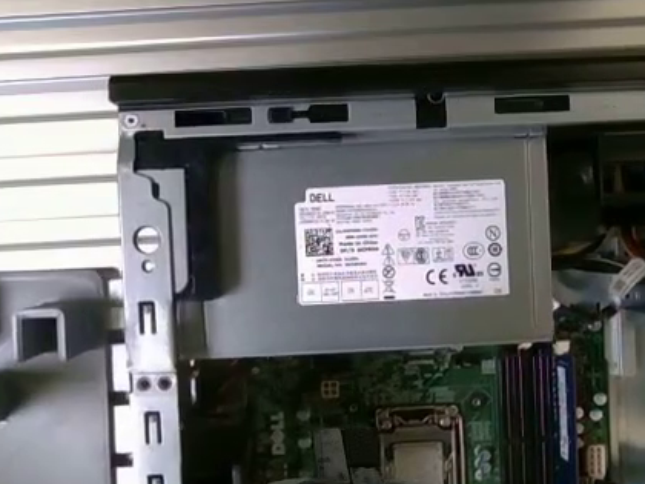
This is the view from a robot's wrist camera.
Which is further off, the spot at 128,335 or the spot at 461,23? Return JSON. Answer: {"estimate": "spot at 461,23"}
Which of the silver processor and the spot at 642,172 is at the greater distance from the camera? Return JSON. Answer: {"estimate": "silver processor"}
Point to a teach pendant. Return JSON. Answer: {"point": null}
